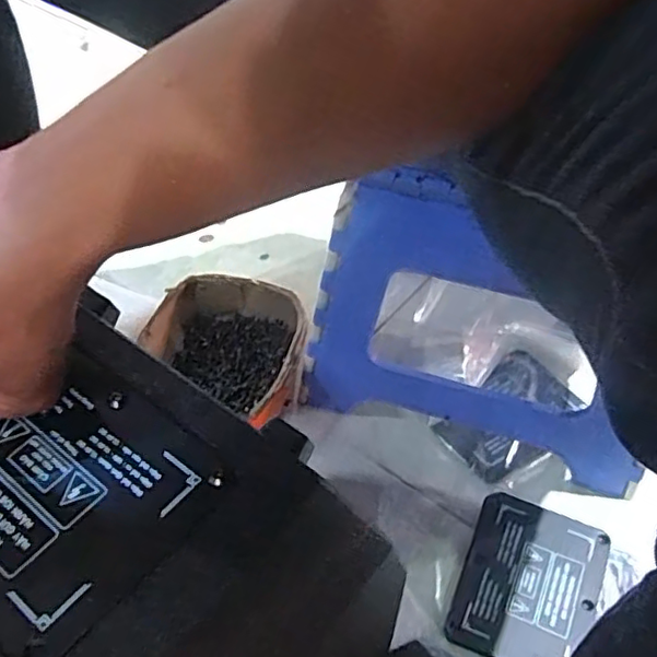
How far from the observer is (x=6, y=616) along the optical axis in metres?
0.221

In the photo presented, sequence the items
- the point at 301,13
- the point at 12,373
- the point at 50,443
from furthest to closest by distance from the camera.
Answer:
the point at 50,443, the point at 12,373, the point at 301,13

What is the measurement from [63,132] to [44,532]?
0.148m

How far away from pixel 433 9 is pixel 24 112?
15.99 inches

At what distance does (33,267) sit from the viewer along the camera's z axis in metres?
0.224

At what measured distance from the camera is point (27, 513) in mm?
249

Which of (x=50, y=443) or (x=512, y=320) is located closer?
(x=50, y=443)

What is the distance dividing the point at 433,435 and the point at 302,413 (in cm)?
12.9

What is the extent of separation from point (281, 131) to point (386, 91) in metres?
0.036

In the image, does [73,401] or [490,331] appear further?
[490,331]

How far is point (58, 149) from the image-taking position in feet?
0.759

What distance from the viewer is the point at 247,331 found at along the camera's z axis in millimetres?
706

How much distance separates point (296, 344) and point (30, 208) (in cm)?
42.2

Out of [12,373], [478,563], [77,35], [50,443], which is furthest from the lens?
[77,35]

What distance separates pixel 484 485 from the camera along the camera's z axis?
60.0 cm

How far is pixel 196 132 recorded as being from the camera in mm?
224

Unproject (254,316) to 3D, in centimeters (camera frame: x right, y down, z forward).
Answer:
(-8.1, -1.2, 71.8)

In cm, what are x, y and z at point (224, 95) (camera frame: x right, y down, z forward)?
(-3.4, -7.5, 22.2)

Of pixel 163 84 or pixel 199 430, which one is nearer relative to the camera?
pixel 163 84

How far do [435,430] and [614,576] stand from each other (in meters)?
0.196

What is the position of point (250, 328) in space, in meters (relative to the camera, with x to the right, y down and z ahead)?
(-0.084, 0.001, 0.708)

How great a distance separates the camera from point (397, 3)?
0.215m

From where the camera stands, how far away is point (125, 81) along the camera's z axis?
9.45 inches
